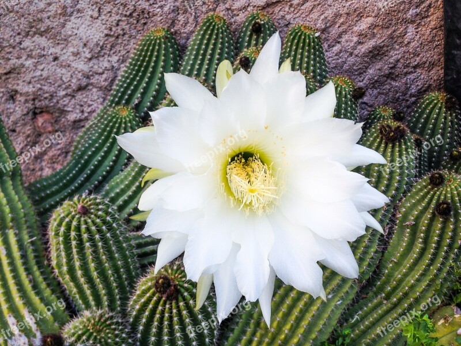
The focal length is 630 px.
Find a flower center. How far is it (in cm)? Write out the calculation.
Pixel: (252, 183)
Endpoints: (235, 155), (268, 210)
Apparent size = √((268 - 235)² + (210 - 155)²) = 64 px
Real size ≈ 4.5 cm
Distance = focal length · real size / apparent size = 630 · 4.5 / 64 = 44.3 cm
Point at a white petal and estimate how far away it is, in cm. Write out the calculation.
Pixel: (253, 255)
Endpoints: (249, 300), (255, 216)
Apparent size = √((255 - 249)² + (300 - 216)²) = 84 px
Real size ≈ 5.5 cm
Distance = focal length · real size / apparent size = 630 · 5.5 / 84 = 41.2 cm
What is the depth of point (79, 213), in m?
0.529
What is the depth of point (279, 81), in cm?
40.8
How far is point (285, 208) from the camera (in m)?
0.433
